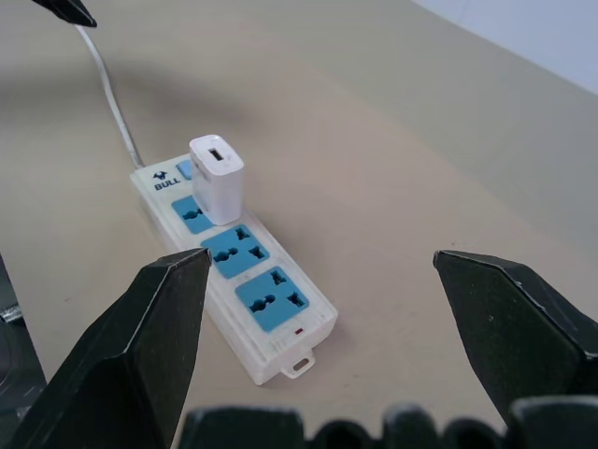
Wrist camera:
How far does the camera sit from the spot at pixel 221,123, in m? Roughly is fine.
Close to 0.39 m.
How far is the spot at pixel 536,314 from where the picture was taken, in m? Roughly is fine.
Roughly 0.06 m.
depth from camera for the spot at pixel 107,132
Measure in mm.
349 mm or so.
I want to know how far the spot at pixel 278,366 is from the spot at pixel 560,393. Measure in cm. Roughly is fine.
About 17 cm, straight-line.
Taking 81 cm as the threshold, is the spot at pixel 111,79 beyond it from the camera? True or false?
false
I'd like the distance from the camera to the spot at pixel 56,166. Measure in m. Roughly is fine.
Depth: 0.31 m.
